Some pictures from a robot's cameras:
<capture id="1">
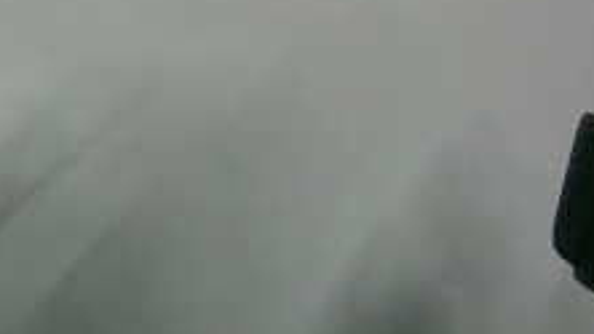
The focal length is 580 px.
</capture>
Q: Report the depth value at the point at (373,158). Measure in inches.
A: 5.4
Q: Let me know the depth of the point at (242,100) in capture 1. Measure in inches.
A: 5.4
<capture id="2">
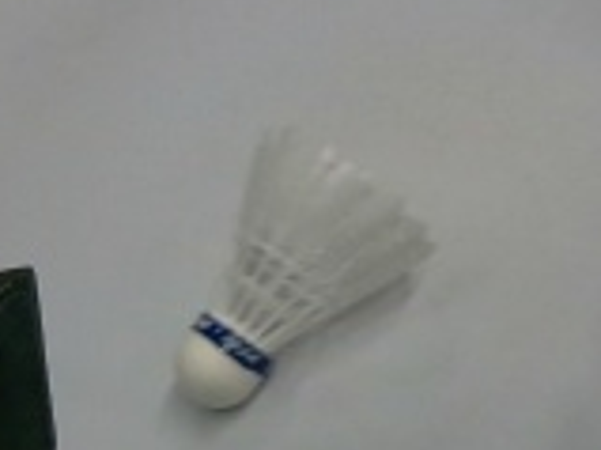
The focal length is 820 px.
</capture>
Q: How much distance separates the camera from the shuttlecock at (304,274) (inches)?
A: 9.2
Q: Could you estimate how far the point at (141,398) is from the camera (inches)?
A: 10.1
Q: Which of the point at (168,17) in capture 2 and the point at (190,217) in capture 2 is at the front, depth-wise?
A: point at (190,217) in capture 2
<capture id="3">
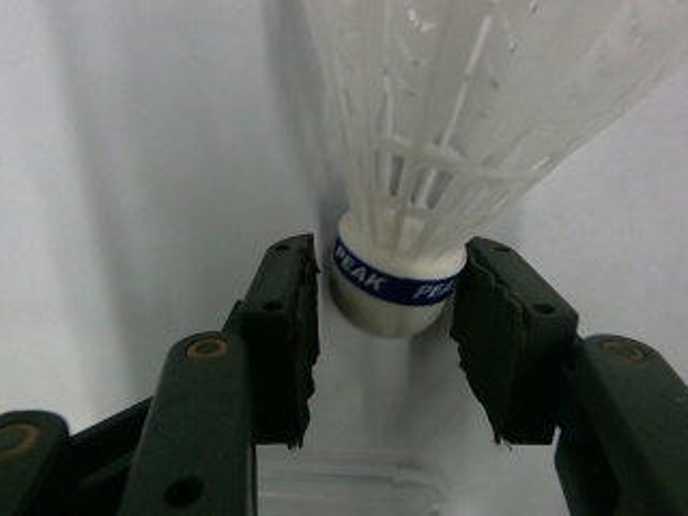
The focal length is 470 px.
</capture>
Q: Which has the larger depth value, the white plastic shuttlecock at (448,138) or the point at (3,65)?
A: point at (3,65)
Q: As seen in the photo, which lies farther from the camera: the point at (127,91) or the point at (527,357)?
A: point at (127,91)
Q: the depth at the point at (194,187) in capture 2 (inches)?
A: 12.3
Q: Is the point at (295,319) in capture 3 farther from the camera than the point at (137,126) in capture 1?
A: Nope
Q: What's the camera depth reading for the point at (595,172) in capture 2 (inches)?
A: 11.1
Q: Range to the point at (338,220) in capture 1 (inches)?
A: 5.0
